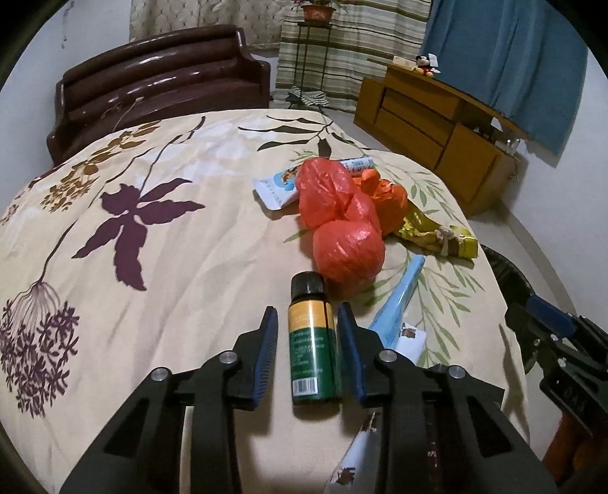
the camera and the surface at 381,91 more than 400 cm apart? Yes or no?
No.
Of the two, the surface at 396,253 and the surface at 334,125, which is closest to the camera?
The surface at 396,253.
What's the distance to the surface at 441,104 from the camera position?
102.8 cm.
Which of these two is further from the camera: the surface at 321,178, the surface at 400,379?
The surface at 321,178.
Less than 5 cm from the camera: is that where the surface at 125,284 is? Yes or no?
No.
Distance of the surface at 400,379 relative to the surface at 321,178?
11.9 cm.
